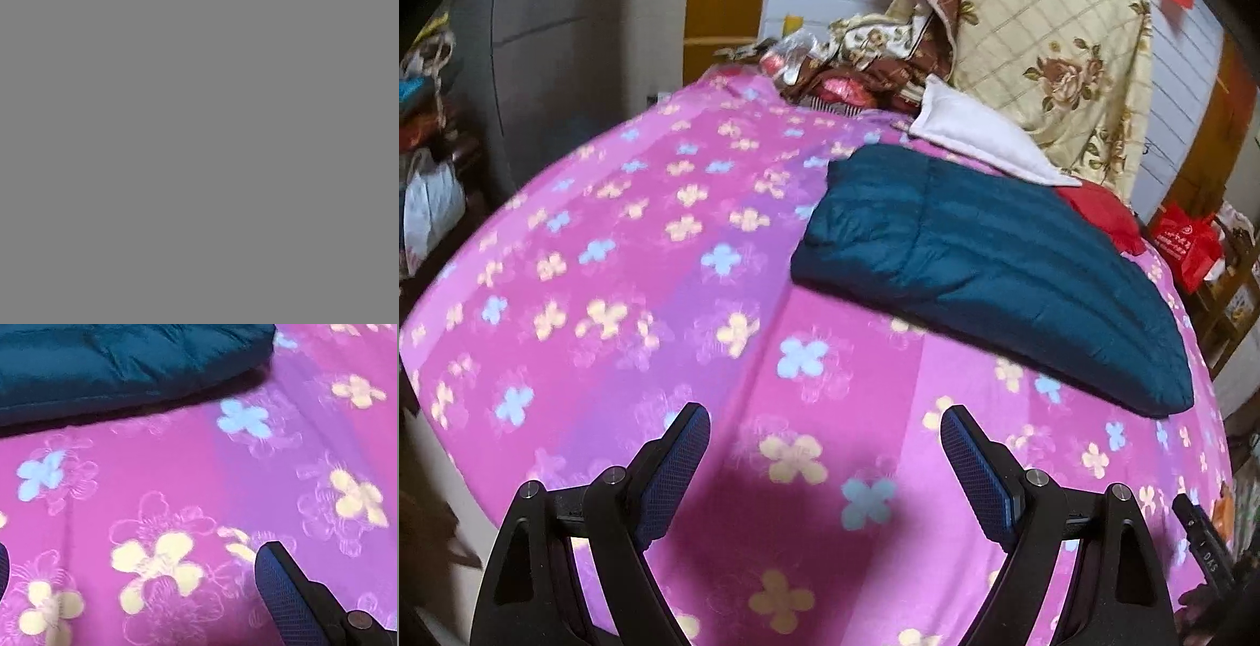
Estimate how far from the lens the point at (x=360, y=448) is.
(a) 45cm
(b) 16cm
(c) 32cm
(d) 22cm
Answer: (d) 22cm
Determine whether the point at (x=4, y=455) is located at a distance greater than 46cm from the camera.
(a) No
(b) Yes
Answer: (a) No
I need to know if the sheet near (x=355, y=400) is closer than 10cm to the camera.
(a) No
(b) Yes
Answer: (a) No
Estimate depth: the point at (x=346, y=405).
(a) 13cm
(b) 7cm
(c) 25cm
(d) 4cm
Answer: (c) 25cm
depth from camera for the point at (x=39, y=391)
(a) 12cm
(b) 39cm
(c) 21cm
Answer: (c) 21cm
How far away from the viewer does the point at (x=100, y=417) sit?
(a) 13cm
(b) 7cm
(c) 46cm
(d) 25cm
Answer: (d) 25cm
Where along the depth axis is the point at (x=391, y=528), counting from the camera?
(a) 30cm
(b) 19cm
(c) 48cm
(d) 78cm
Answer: (b) 19cm
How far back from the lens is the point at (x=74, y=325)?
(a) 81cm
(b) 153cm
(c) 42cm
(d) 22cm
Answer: (d) 22cm
